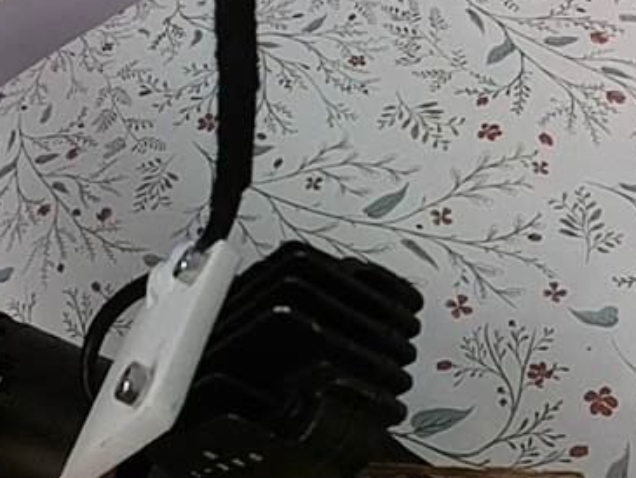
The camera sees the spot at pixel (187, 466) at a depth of 4 in.
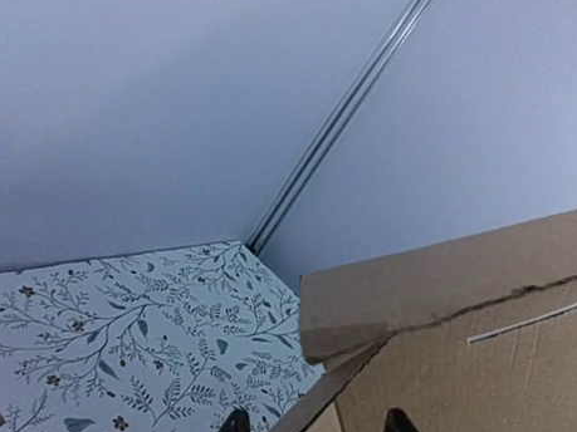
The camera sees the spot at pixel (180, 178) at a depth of 24 in.
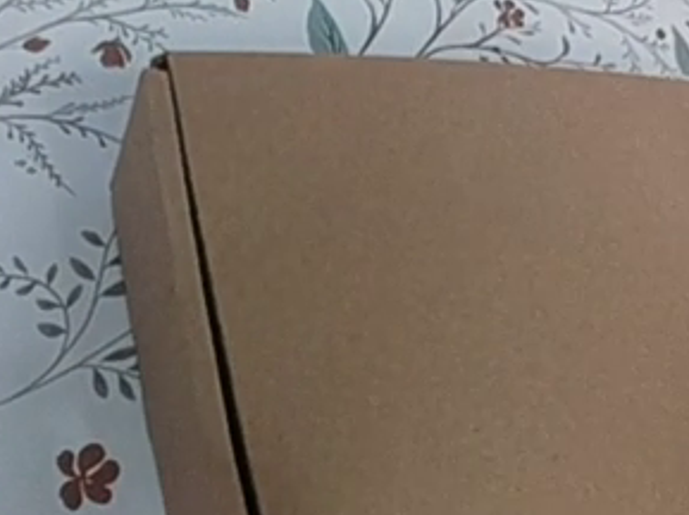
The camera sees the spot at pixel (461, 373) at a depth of 7 in.
